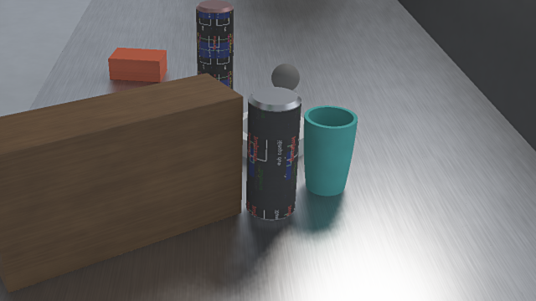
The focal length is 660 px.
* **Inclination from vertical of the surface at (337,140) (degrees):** 2
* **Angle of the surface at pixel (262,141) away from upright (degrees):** 0
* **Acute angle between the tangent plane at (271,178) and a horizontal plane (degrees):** 90
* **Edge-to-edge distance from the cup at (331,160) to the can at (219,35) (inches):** 9.6
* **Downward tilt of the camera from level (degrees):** 28
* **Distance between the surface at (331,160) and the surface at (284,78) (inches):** 11.3
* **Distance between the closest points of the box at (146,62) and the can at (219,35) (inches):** 2.6
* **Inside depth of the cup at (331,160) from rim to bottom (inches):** 3.3
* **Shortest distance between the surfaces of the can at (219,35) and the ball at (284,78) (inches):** 2.3
